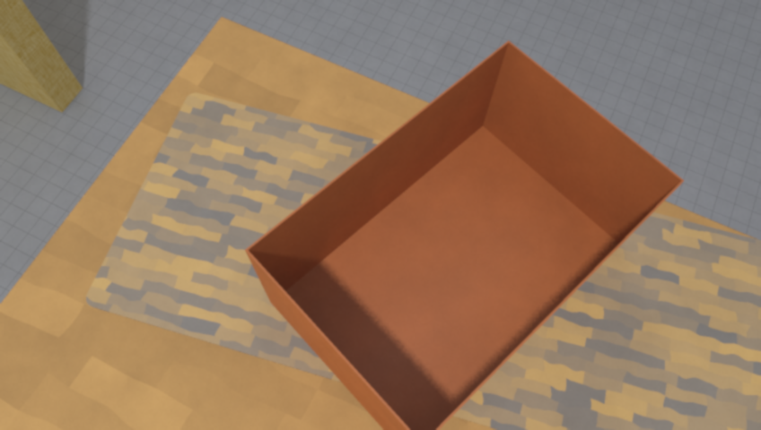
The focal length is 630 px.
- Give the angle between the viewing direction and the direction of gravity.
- 24 deg
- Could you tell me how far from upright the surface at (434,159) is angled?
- 0 deg
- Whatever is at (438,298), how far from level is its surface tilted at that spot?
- 0 deg
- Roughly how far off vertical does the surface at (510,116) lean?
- 0 deg
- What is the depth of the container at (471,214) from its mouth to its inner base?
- 13.2 cm
